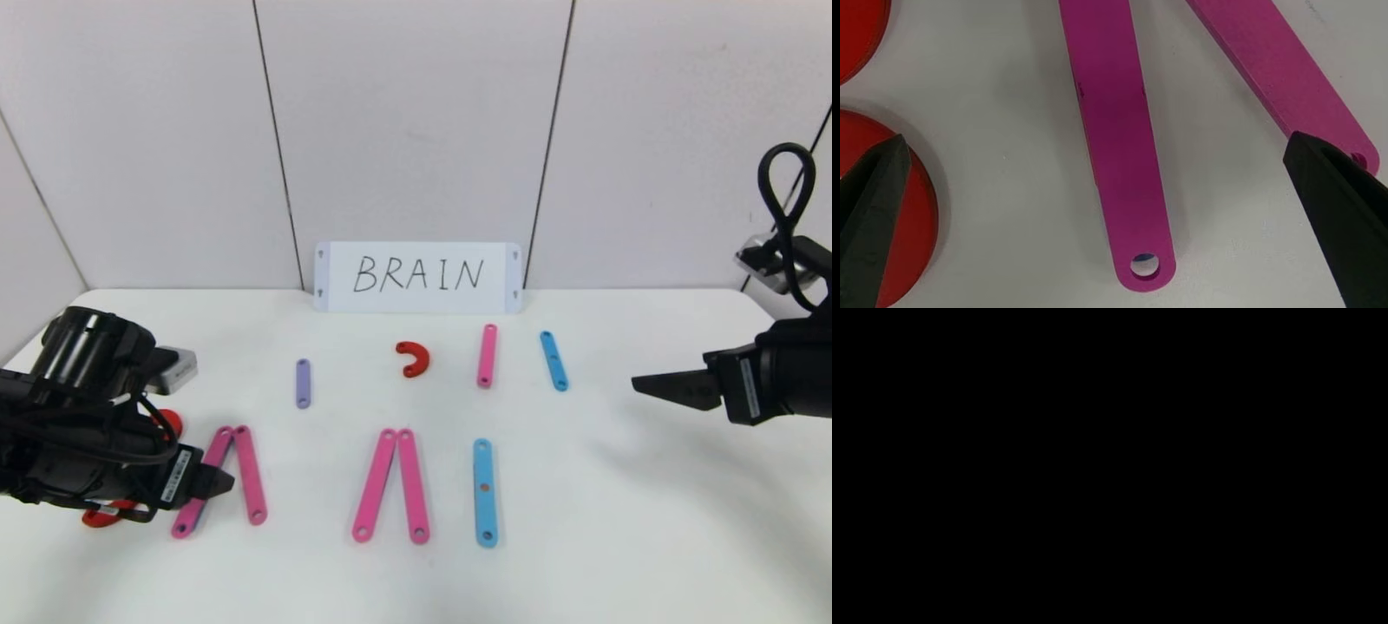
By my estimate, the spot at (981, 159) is 0.158 meters from the camera.
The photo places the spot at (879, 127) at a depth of 0.149 meters.
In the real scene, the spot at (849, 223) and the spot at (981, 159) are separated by 0.074 meters, point to point.
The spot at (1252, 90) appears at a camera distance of 0.160 meters.
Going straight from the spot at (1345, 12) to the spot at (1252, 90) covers 0.036 meters.
